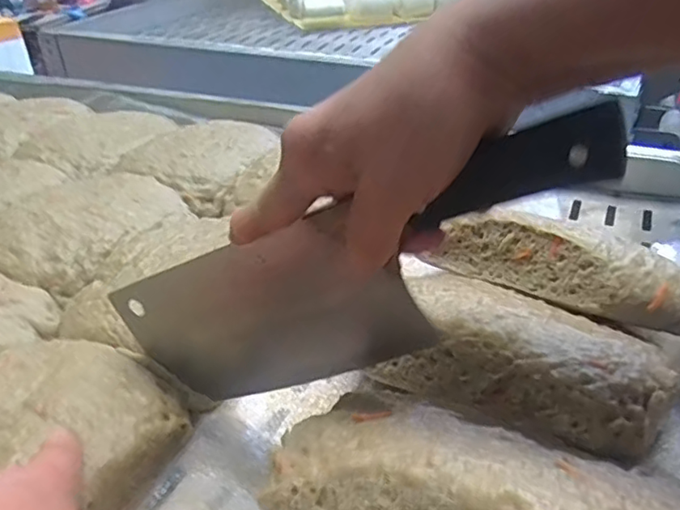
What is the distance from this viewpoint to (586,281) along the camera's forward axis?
331mm

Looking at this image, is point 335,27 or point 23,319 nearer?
point 23,319

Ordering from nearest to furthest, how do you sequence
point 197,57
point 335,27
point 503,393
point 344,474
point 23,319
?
1. point 344,474
2. point 503,393
3. point 23,319
4. point 197,57
5. point 335,27

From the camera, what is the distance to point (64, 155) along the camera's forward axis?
2.085 ft

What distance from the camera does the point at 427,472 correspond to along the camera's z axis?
21.8 centimetres

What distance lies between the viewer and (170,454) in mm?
346

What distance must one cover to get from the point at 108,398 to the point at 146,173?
0.993 feet

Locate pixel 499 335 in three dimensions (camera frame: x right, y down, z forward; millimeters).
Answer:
(79, 40, 294)

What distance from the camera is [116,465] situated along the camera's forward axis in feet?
1.002

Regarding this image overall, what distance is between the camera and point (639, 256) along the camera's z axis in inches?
13.00

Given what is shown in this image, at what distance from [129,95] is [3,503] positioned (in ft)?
2.311

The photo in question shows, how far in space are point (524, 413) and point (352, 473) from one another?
0.099 m

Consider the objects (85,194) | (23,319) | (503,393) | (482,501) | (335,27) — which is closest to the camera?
(482,501)

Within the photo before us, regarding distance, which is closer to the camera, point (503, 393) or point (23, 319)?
point (503, 393)

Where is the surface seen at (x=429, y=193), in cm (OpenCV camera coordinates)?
(3.6, -2.4, 23.9)

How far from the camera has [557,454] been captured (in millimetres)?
243

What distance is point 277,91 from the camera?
39.71 inches

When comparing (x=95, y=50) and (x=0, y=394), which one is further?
(x=95, y=50)

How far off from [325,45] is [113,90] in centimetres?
42.3

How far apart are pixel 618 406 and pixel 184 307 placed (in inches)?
9.13

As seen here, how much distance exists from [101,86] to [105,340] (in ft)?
1.822

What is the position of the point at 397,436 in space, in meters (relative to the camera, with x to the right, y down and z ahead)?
(0.023, 0.073, 0.240)

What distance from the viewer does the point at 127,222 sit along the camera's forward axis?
1.650 feet
